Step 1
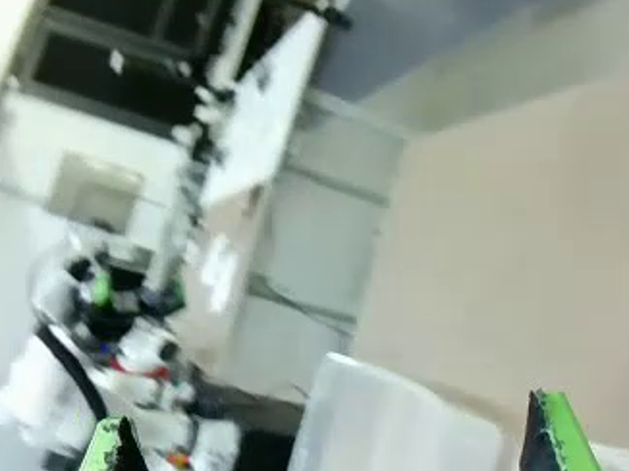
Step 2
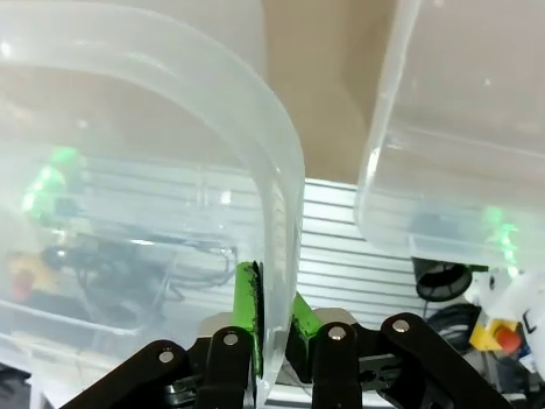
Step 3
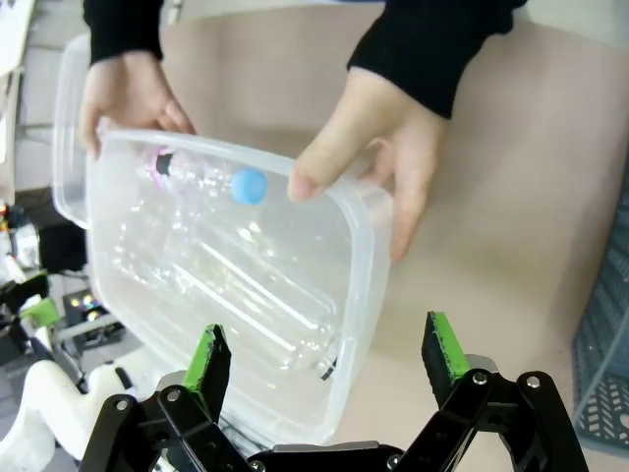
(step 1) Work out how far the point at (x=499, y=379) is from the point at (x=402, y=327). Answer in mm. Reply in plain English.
The 3D distance between the point at (x=499, y=379) and the point at (x=402, y=327) comes to 270 millimetres.
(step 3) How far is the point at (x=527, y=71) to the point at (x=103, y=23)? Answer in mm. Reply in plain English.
distance from the point at (x=527, y=71) to the point at (x=103, y=23) is roughly 396 millimetres
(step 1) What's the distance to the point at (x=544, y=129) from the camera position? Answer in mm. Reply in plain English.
The distance between the lens and the point at (x=544, y=129) is 796 millimetres.
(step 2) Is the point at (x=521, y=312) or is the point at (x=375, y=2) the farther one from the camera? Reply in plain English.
Of the point at (x=521, y=312) and the point at (x=375, y=2), the one sitting further away is the point at (x=521, y=312).
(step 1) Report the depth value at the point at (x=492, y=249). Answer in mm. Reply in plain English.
The camera is separated from the point at (x=492, y=249) by 828 millimetres.
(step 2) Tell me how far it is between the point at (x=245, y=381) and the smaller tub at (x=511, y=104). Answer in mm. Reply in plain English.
The direct distance between the point at (x=245, y=381) and the smaller tub at (x=511, y=104) works out to 333 millimetres.
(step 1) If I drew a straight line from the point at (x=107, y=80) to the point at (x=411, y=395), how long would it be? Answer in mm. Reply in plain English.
distance from the point at (x=107, y=80) to the point at (x=411, y=395) is roughly 3951 millimetres
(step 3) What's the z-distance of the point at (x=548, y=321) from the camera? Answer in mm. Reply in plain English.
Measured from the camera, the point at (x=548, y=321) is 295 millimetres away.
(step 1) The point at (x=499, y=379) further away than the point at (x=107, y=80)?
No
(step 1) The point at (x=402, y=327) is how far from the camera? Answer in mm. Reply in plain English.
The depth of the point at (x=402, y=327) is 986 millimetres.
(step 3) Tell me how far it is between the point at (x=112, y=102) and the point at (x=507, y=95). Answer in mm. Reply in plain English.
The actual distance between the point at (x=112, y=102) and the point at (x=507, y=95) is close to 368 millimetres.
